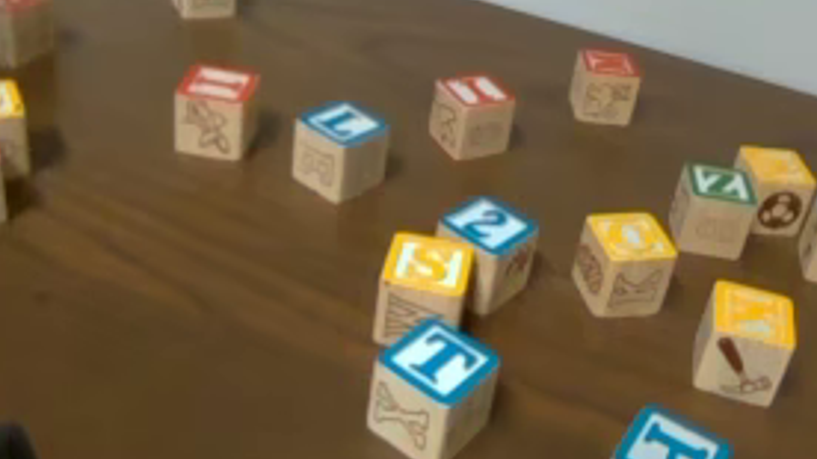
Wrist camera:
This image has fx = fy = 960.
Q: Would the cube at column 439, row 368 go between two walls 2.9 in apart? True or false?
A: True.
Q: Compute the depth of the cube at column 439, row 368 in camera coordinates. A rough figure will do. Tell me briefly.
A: It's roughly 12 in from the lens.
